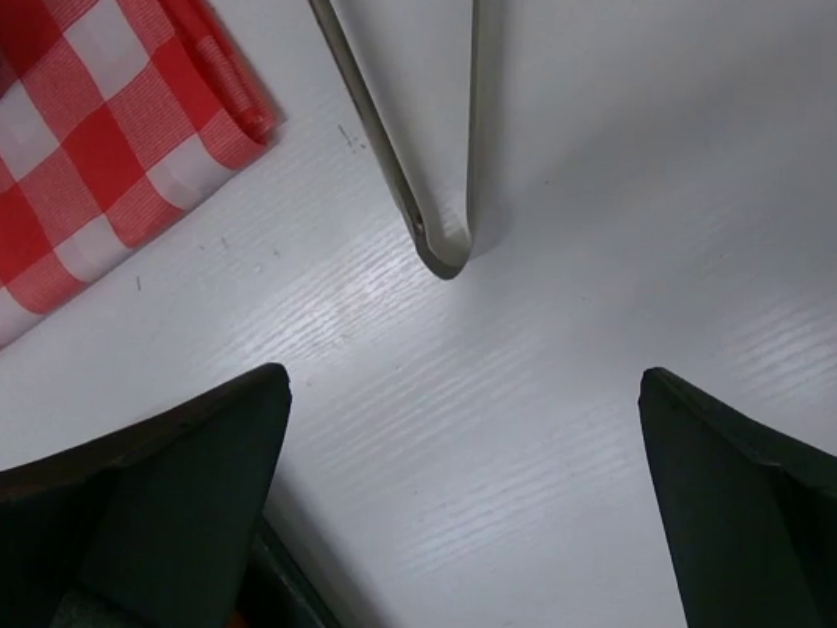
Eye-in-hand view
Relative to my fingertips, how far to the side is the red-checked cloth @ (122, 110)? 13.6 cm left.
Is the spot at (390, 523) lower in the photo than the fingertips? Yes.
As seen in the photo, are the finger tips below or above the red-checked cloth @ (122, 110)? Below.
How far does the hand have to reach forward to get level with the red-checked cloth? 12.7 cm.
